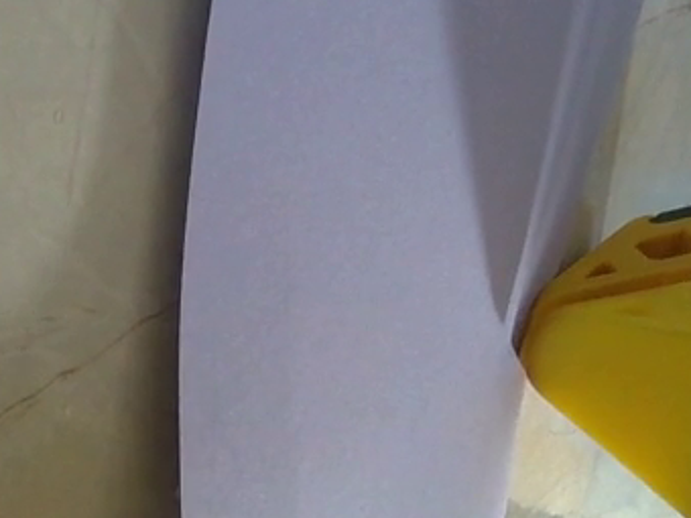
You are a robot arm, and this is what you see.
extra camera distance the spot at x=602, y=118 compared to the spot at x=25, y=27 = 9.4cm
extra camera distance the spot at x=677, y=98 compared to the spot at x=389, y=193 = 7.9cm
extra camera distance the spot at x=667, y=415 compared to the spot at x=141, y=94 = 6.2cm
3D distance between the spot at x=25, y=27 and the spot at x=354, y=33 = 4.0cm
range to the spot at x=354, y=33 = 9.1cm
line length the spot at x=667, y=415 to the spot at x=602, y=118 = 5.4cm
